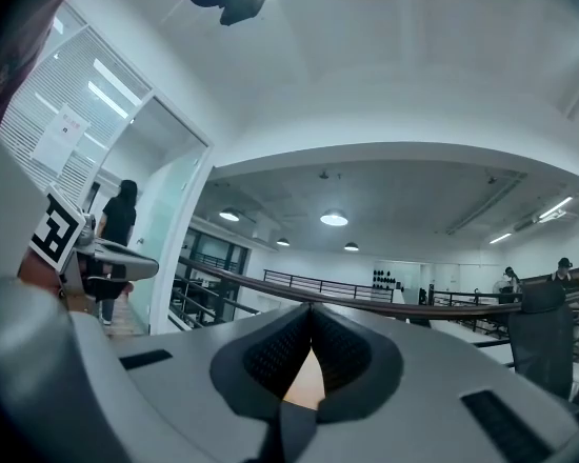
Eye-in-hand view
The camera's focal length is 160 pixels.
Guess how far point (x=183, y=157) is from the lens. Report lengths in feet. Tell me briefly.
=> I'd say 6.2 ft.
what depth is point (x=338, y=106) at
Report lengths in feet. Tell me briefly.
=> 4.6 ft.
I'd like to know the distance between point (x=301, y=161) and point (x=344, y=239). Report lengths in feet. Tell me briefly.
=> Just about 15.4 ft.
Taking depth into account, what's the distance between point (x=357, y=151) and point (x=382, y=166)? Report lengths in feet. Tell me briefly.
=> Just about 6.6 ft.
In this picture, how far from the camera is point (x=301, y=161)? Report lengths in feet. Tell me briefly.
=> Around 4.9 ft.
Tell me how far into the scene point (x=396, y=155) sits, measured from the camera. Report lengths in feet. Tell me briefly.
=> Estimated at 3.5 ft.
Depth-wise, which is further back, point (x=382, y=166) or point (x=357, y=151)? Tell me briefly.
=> Probably point (x=382, y=166).
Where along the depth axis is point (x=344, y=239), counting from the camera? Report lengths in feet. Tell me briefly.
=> Estimated at 18.6 ft.
